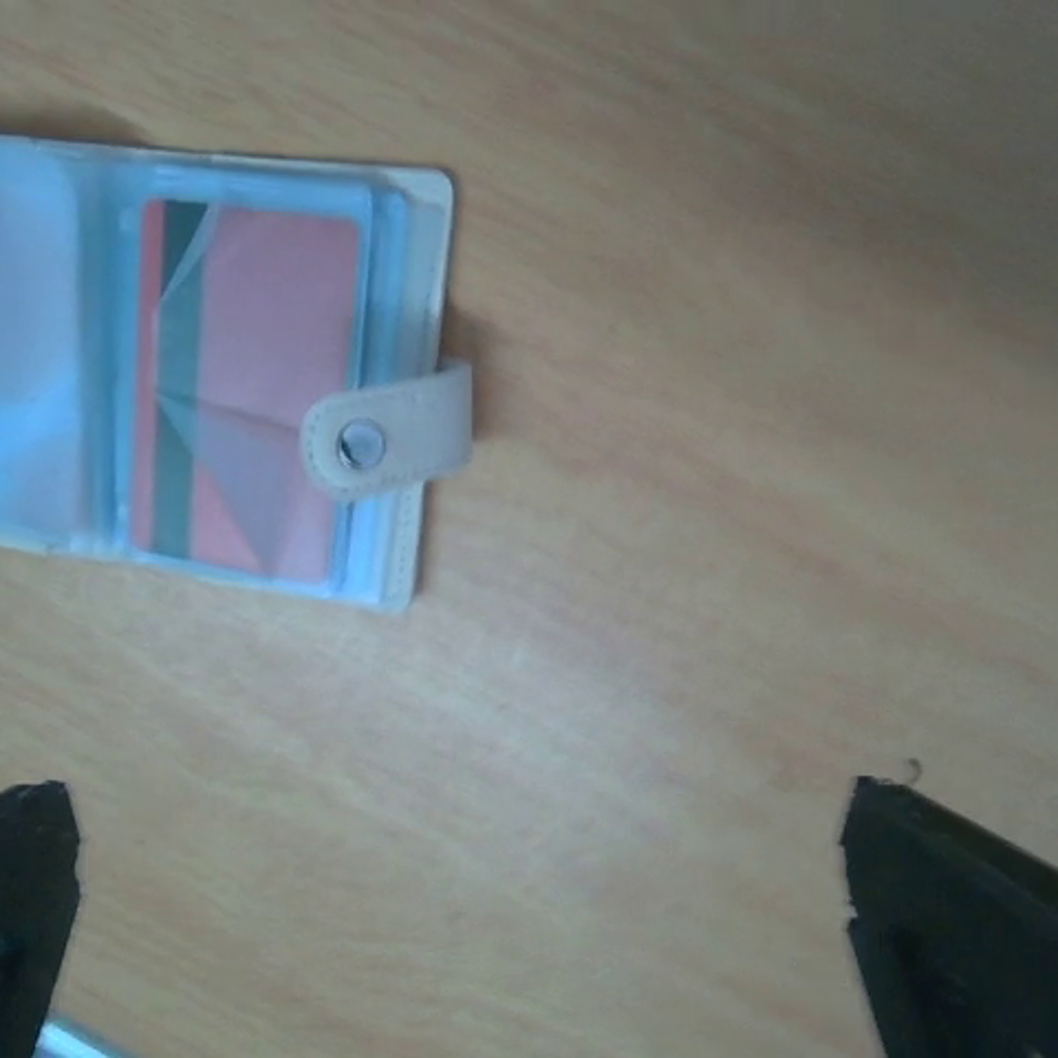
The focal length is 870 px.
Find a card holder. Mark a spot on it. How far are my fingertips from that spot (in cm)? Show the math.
Where the fingertips would meet: pixel (457, 830), depth ≈ 9.5 cm
Card holder: pixel (157, 358), depth ≈ 21.0 cm
Forward = object depth - fingertip depth = 21.0 - 9.5 = 11.5 cm
Right of the fingertips ≈ -7.2 cm
Down from the fingertips ≈ -7.4 cm
Total distance = √(forward² + right² + down²) = √(11.5² + (-7.2)² + (-7.4)²) = 15.5 cm
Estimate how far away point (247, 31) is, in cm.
19.5
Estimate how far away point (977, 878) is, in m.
0.070
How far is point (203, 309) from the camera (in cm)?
20.4
